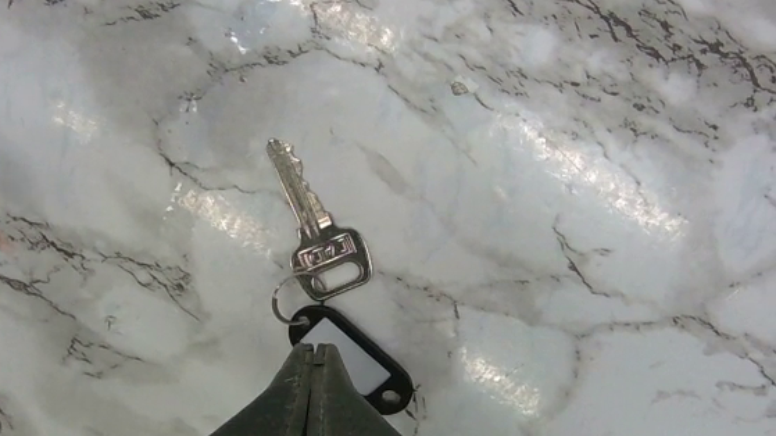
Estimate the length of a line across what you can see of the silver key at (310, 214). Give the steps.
True size ≈ 5.1 cm
Edge pixels: (281, 141), (342, 290)
Size in pixels = sqrt((342 - 281)^2 + (290 - 141)^2) = 161 px
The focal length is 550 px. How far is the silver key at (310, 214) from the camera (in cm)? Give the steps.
Depth = focal length * true size / size in pixels = 550 * 5.1 / 161 = 17.4 cm
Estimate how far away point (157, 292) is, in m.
0.187
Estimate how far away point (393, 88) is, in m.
0.161
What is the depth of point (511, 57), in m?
0.155
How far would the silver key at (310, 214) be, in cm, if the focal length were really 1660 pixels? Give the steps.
Depth = focal length * true size / size in pixels = 1660 * 5.1 / 161 = 52.6 cm
